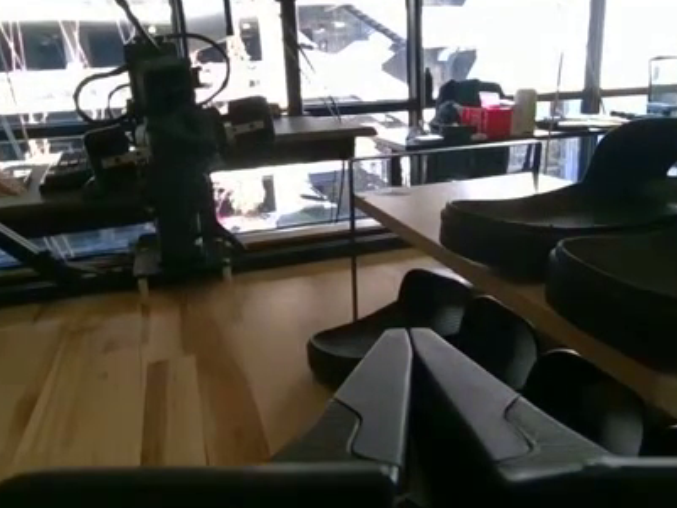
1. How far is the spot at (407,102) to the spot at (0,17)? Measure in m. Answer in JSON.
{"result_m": 2.479}
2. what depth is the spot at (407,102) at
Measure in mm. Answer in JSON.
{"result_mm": 3781}
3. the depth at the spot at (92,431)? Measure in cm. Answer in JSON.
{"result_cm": 42.4}
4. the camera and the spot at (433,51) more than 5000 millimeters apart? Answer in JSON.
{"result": false}
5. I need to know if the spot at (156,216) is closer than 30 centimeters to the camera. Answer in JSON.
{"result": false}
